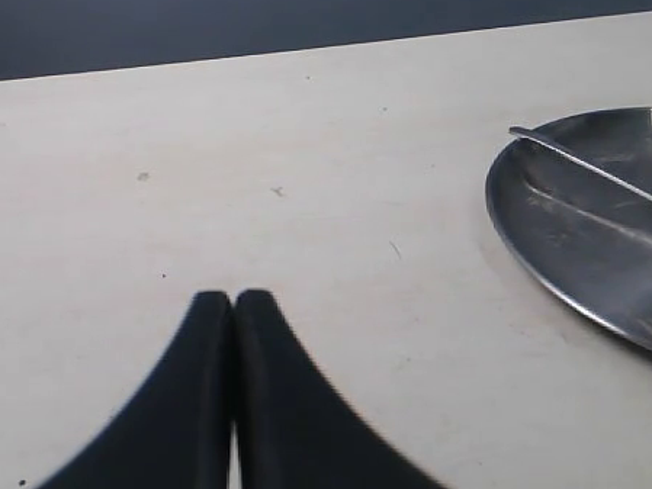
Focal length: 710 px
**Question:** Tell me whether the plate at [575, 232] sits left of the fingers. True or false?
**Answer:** False

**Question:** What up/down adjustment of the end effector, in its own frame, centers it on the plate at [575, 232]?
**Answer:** Down: 4.7in

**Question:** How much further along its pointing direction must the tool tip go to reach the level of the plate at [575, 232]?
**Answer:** About 11.0in

